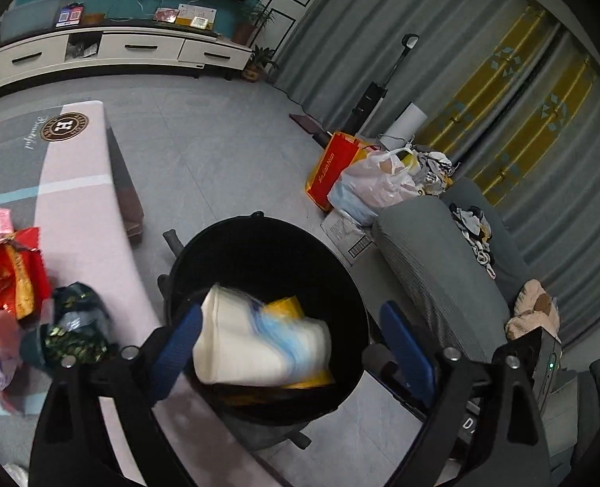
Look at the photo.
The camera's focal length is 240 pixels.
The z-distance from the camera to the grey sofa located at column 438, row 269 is 57 cm.
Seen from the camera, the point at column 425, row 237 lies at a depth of 63 cm.
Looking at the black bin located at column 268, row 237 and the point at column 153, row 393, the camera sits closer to the point at column 153, row 393.
